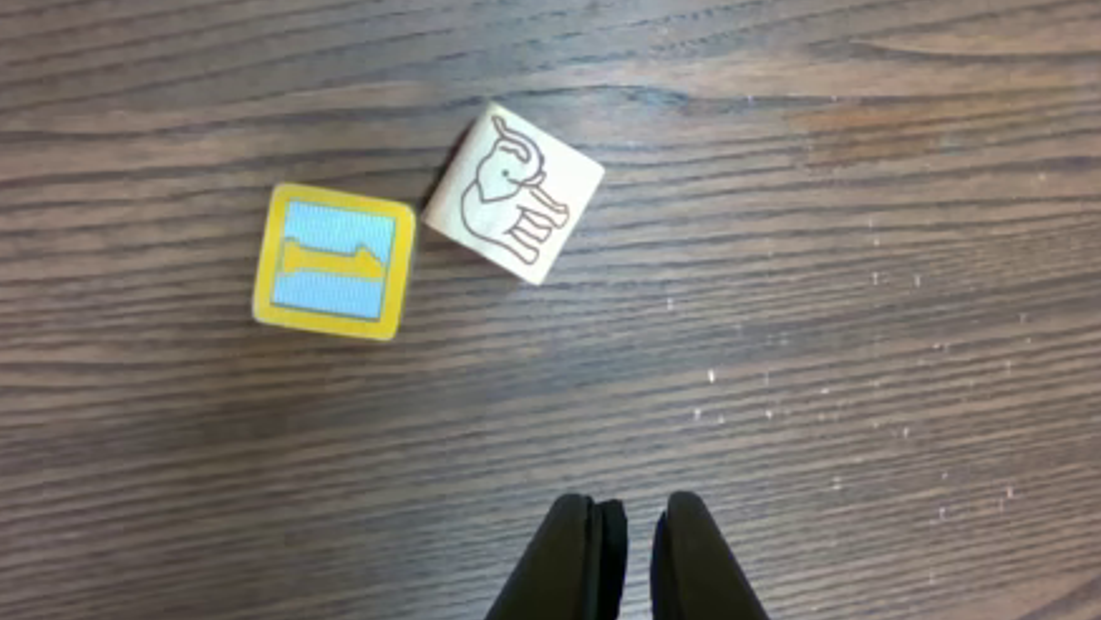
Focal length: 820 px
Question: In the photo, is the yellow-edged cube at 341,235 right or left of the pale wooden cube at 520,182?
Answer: Left.

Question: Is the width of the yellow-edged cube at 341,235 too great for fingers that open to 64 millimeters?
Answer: No.

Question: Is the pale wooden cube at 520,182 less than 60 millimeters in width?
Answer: Yes.

